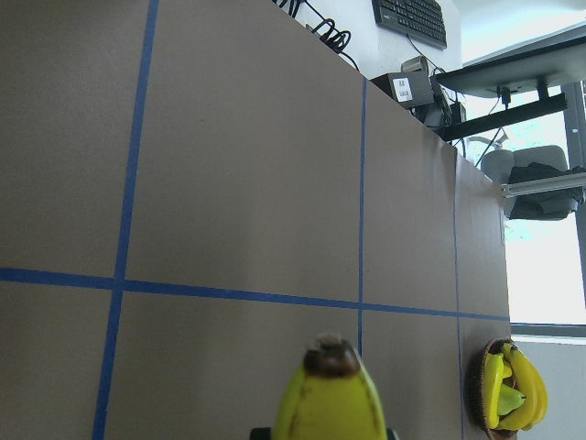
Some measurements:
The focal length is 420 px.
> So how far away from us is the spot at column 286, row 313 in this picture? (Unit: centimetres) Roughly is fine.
54 centimetres
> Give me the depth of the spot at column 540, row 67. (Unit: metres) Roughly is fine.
0.92 metres
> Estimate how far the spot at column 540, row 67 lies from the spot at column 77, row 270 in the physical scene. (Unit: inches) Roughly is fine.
39 inches
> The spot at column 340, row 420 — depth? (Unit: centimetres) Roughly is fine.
11 centimetres
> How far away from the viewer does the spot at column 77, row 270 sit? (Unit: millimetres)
353 millimetres
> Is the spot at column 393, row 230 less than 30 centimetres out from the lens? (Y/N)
N
